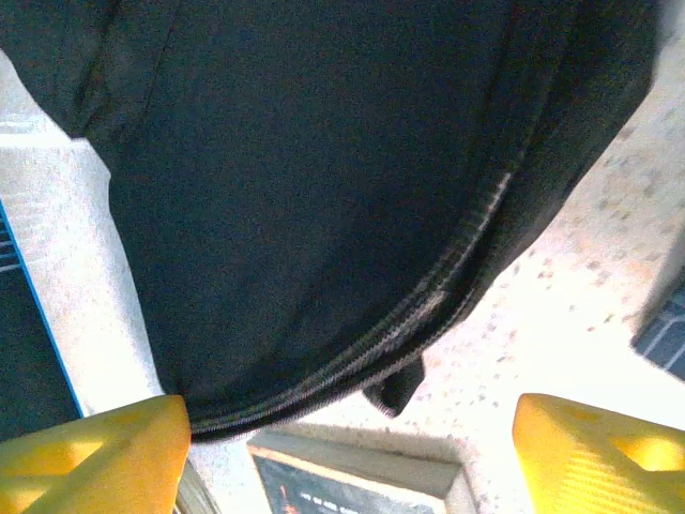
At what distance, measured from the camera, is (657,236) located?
4.41 inches

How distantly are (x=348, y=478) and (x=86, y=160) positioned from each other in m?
0.322

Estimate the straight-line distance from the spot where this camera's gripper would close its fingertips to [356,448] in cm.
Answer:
13.4

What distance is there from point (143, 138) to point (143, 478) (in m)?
0.190

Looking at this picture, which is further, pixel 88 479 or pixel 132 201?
pixel 132 201

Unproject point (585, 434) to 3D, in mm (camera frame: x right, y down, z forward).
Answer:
(41, 29, 70)

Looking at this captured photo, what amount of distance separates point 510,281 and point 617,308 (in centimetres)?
3.2

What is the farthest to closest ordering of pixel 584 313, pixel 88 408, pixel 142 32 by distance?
1. pixel 88 408
2. pixel 142 32
3. pixel 584 313

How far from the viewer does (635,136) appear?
110 millimetres

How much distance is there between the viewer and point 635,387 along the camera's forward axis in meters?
0.125

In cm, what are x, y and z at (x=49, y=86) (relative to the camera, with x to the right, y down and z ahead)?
(-16.7, -9.9, 23.5)

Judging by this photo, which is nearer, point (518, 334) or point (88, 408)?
point (518, 334)

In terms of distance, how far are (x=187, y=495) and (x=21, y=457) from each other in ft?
1.212

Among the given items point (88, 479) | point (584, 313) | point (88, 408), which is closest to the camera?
point (88, 479)

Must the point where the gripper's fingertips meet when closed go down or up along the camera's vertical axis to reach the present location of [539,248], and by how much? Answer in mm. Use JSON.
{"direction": "up", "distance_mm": 39}

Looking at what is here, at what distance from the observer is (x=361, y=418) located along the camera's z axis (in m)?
0.207

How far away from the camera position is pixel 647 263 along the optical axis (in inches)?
4.54

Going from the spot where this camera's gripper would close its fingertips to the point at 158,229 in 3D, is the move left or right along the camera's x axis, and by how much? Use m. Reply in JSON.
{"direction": "left", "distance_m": 0.092}

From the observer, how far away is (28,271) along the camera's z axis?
58.8 centimetres

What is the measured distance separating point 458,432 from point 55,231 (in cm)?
47.3

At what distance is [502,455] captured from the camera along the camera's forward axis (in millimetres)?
160

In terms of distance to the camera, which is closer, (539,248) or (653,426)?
(653,426)

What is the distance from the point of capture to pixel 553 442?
0.077 meters

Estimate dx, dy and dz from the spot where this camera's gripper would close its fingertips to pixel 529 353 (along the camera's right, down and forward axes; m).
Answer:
(0.062, -0.003, 0.051)

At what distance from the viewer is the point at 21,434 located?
577mm

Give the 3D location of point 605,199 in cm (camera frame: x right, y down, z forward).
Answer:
(7.4, -1.7, 11.8)

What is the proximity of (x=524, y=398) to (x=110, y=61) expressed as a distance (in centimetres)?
24.7
